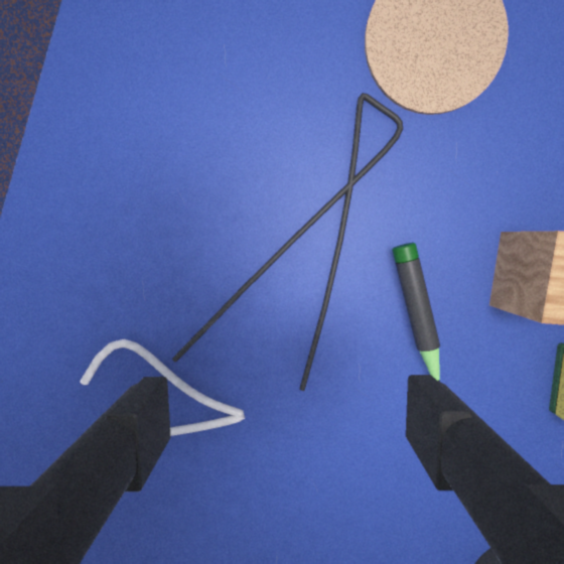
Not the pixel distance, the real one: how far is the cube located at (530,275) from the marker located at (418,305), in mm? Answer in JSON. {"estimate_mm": 70}
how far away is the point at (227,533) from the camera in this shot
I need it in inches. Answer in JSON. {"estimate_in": 11.5}
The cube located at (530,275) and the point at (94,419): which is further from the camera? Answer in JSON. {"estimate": "point at (94,419)"}
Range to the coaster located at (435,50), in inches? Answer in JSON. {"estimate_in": 9.4}
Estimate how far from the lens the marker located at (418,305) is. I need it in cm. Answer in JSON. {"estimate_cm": 25.0}
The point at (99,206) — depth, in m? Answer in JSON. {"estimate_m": 0.257}
